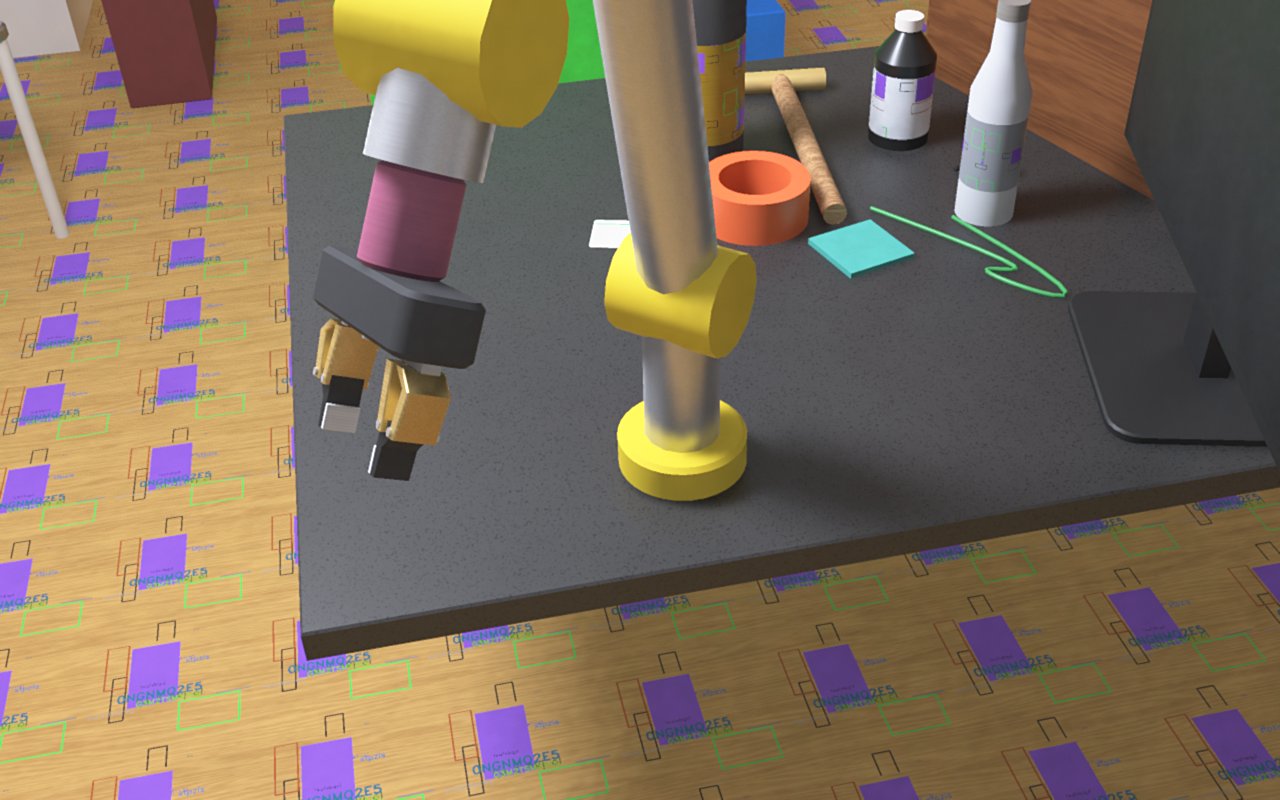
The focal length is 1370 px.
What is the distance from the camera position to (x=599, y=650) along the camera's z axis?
1.937 m

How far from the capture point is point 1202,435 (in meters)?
1.131

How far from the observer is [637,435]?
1110mm

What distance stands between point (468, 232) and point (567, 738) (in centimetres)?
73.4

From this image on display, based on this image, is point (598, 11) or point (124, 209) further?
point (124, 209)

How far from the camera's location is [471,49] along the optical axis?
0.640m

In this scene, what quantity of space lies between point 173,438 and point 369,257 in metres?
1.782

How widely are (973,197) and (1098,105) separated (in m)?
0.202

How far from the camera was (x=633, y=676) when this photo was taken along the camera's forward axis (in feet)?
6.225

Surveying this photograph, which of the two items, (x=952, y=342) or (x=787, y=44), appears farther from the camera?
(x=787, y=44)

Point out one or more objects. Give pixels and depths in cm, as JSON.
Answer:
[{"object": "tile", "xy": [861, 248], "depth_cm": 138.2}]

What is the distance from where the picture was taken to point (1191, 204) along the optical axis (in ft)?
3.910

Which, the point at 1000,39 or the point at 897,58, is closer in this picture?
the point at 1000,39

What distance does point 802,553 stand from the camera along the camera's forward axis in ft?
3.470

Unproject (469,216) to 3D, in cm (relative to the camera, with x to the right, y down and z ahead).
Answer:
(-18.2, -19.6, 146.5)

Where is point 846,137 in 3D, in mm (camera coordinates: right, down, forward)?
(239, -304, 1587)

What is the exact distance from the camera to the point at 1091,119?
4.915 feet

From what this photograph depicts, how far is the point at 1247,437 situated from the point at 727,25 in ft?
2.135
